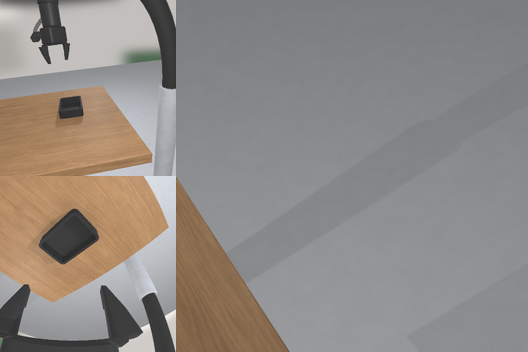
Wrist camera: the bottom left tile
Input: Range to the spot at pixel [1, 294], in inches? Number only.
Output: 75.0
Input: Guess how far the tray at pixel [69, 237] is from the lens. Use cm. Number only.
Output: 29.3
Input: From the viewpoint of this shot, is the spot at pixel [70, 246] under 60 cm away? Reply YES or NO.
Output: YES
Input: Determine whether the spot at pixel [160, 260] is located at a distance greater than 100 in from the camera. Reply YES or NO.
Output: NO
